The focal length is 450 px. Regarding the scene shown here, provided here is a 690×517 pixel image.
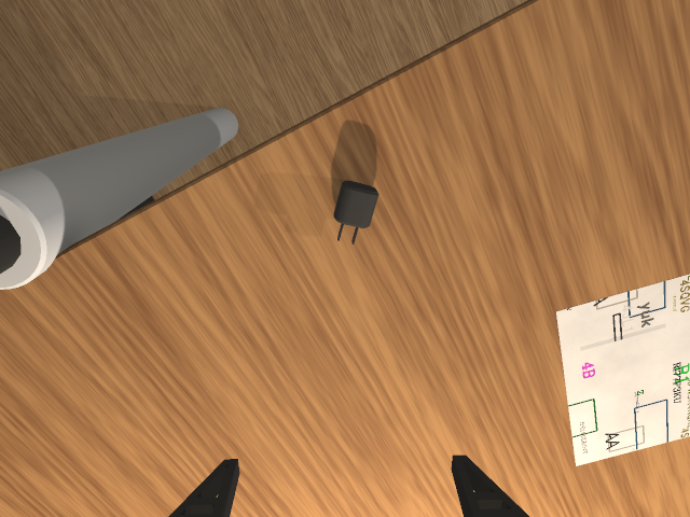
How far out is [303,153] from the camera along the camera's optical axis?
1.188 feet

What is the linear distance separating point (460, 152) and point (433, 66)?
71 millimetres

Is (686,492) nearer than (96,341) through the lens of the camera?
No

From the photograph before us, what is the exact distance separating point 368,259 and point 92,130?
44.87 inches

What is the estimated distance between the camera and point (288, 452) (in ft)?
1.568

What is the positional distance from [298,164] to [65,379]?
1.005ft

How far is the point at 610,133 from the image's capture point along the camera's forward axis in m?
0.370

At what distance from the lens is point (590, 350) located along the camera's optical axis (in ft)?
1.479

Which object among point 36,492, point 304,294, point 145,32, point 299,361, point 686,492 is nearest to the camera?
point 304,294

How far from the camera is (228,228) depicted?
0.382 m

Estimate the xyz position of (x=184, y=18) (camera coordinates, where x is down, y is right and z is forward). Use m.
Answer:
(-0.608, -0.406, 1.134)

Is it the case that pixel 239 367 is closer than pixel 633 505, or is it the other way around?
pixel 239 367

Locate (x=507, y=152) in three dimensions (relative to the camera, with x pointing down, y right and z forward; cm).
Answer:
(-8.8, 13.5, 37.1)

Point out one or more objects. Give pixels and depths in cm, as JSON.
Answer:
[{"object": "plug", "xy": [355, 206], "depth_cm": 35.4}]

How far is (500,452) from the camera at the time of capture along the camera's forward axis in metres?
0.496

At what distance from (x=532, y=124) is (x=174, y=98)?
1.086m

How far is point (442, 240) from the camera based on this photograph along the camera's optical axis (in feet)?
1.304

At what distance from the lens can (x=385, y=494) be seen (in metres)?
0.509
